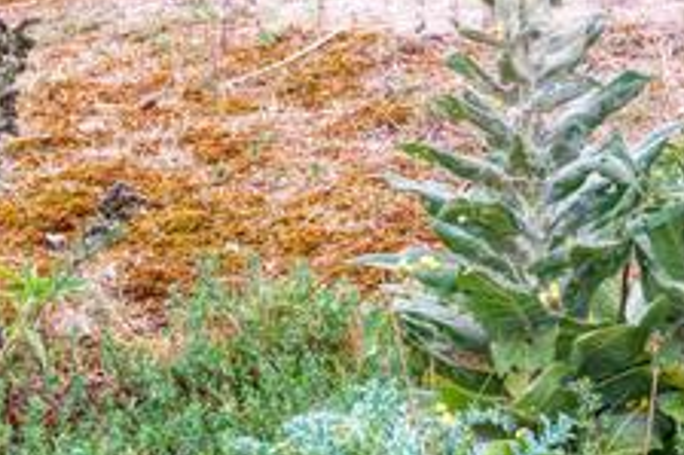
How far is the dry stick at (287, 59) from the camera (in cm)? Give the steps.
Edge pixels: (224, 89), (348, 30)
Physical size ~ 40.4 cm
Size in the image = sqrt((348 - 224)**2 + (89 - 30)**2) = 137 px
Focal length ~ 1710 px
Distance from the camera = focal length * physical size / size in the image = 1710 * 40.4 / 137 = 504.3 cm
